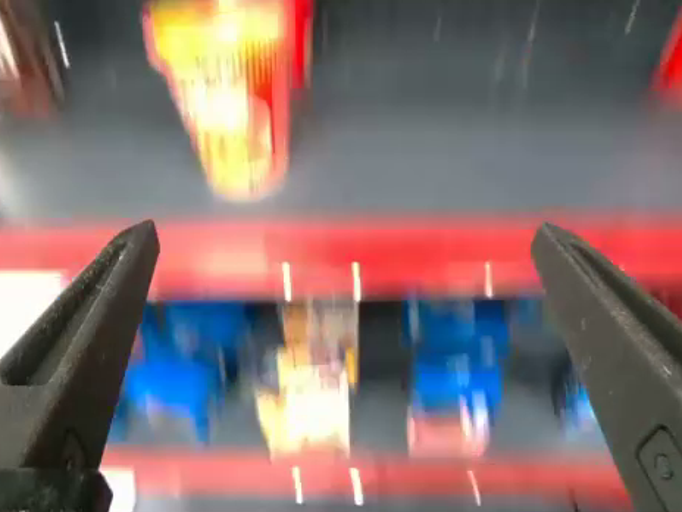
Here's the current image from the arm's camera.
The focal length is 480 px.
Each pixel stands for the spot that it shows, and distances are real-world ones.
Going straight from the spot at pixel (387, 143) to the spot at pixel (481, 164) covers 7.0 cm.
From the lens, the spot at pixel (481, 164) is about 35.3 cm away.
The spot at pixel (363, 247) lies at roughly 32.9 cm from the camera.
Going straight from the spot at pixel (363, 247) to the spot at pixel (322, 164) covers 7.2 cm.
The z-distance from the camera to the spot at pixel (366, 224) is 31.9 cm.
